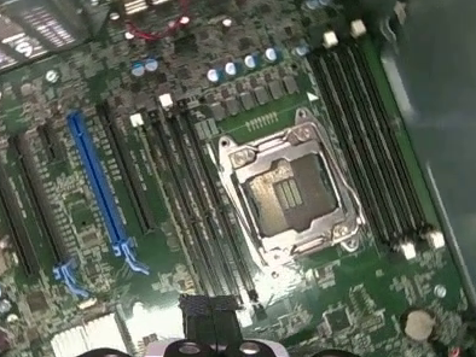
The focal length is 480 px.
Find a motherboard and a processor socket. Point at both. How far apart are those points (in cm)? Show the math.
Motherboard: at (228, 157), depth ≈ 31.8 cm
Processor socket: at (288, 187), depth ≈ 31.9 cm
Offset across the image ≈ 4.5 cm
Depth offset = 31.9 - 31.8 = 0.1 cm
Distance = √(offset across the image² + depth offset²) = √(4.5² + 0.1²) = 4.5 cm
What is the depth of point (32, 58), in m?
0.309
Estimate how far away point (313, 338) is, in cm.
31.9
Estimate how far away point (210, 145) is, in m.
0.319
